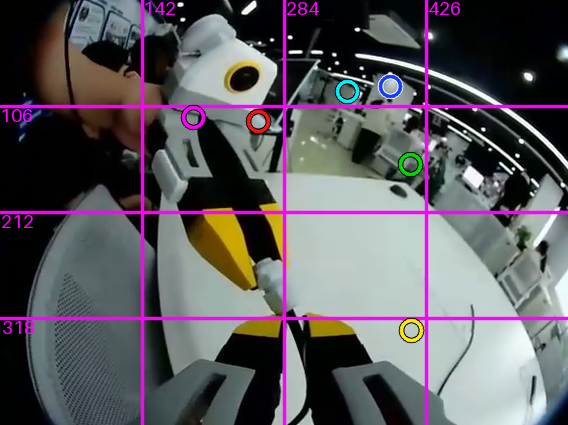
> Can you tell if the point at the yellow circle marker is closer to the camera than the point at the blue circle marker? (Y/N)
Y
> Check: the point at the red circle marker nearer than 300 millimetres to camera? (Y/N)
N
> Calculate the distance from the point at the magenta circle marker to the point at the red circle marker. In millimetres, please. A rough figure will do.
roughly 508 millimetres
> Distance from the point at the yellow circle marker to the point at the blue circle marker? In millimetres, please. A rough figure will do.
roughly 5865 millimetres
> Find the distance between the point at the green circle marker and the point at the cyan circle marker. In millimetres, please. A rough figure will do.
roughly 3567 millimetres
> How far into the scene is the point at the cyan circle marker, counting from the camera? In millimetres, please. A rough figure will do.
roughly 4717 millimetres
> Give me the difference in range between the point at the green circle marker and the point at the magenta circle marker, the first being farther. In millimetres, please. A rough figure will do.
roughly 2244 millimetres
